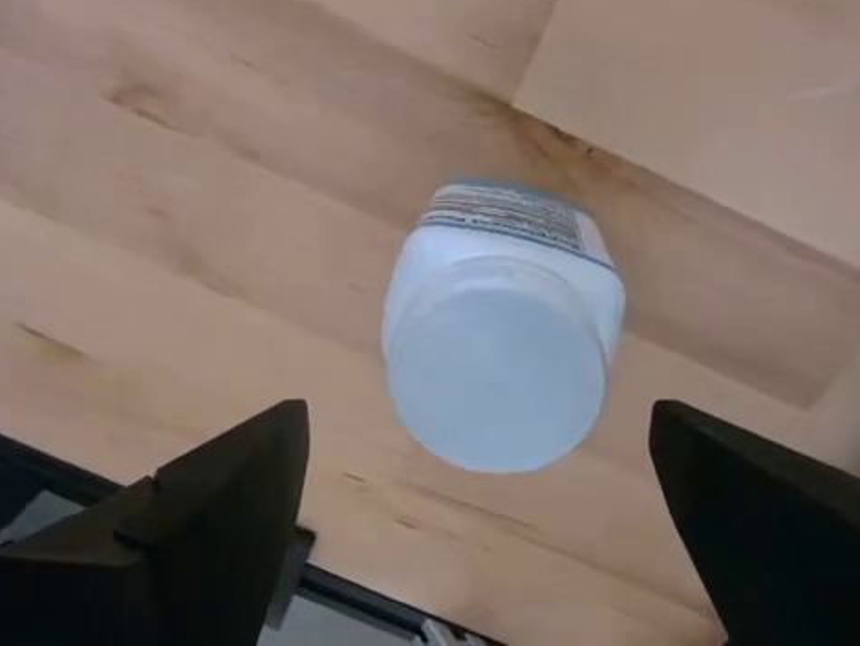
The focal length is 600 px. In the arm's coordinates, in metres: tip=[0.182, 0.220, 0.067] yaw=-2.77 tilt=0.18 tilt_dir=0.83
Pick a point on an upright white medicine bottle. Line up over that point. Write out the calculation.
Upright white medicine bottle: pixel (498, 346)
Spot straight below the gripper: (487, 422)
Offset right in the picture ≈ 0.001 m
Offset up in the picture ≈ 0.020 m
Picture right, in the arm's axes = (cos(yaw), sin(yaw)) = (cos(-2.77), sin(-2.77)) = (-0.932, -0.363)
Picture up, in the arm's axes = (-sin(yaw), cos(yaw)) = (0.363, -0.932)
Move = offset right * picture right + offset up * picture up = 0.001 * (-0.932, -0.363) + 0.020 * (0.363, -0.932) = (0.006, -0.019) m
Goal = tip + move = (0.182, 0.220) + (0.006, -0.019) = (0.188, 0.201) m
Length of the move = sqrt(0.006^2 + (-0.019)^2) = 0.01992 m
Lined up to begin with (within 0.02 m)? 0.01992 < 0.02, so yes
